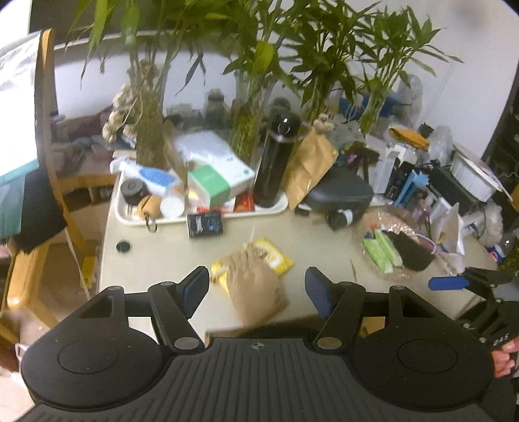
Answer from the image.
**A graduated filter darkens the photo progressively toward its top edge. Which of the tall black flask or the yellow packet at pixel (276, 256) gets darkened more?
(a) the tall black flask (b) the yellow packet**
a

**Which is nearer to bumping into the top border of the picture: the yellow packet at pixel (276, 256) or the tall black flask?
(a) the yellow packet (b) the tall black flask**
b

